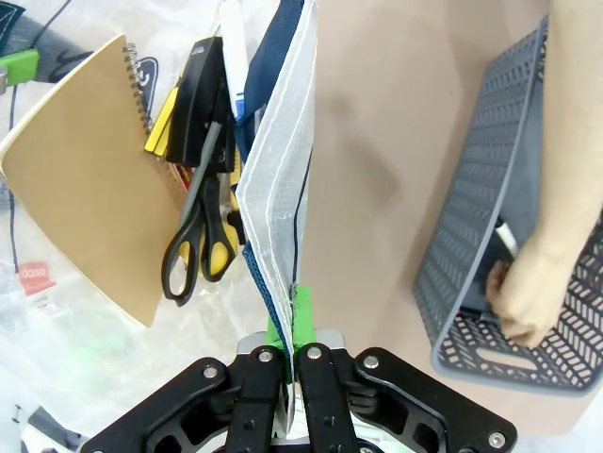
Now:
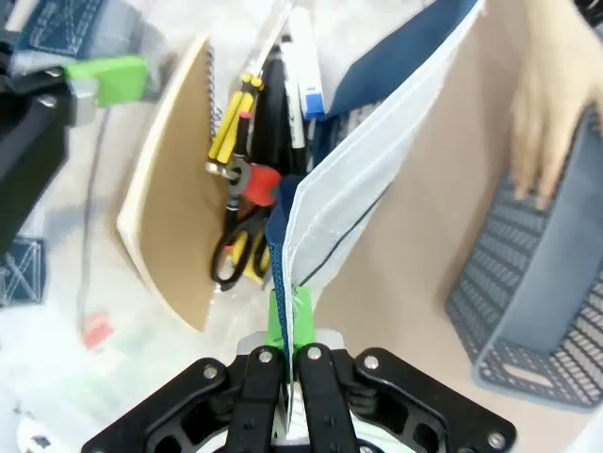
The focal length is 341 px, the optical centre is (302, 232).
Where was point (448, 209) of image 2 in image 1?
[406, 189]
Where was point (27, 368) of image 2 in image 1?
[23, 380]
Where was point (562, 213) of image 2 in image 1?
[534, 184]
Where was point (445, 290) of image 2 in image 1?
[411, 273]
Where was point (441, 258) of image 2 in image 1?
[403, 240]
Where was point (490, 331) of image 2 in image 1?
[447, 313]
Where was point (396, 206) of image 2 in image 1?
[349, 190]
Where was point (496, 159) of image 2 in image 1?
[453, 133]
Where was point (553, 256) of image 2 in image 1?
[529, 229]
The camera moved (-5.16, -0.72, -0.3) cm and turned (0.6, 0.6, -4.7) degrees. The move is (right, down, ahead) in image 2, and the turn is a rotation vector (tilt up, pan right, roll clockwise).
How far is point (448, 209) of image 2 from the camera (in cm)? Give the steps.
Same point in image 1: (406, 189)
Lens distortion: too large to triangulate
Depth by eye ≈ 34.8 cm
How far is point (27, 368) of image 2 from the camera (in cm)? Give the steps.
Same point in image 1: (23, 380)
Lens distortion: too large to triangulate
Depth by eye ≈ 41.9 cm
